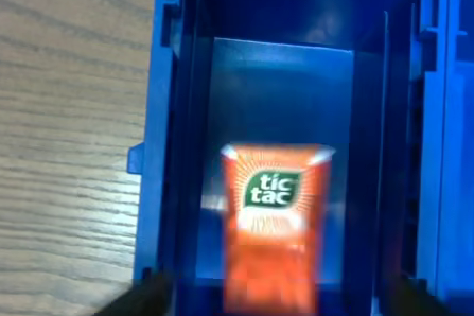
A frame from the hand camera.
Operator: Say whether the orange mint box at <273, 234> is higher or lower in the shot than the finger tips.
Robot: Higher
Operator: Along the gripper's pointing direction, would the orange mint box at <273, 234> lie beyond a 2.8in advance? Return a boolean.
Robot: False
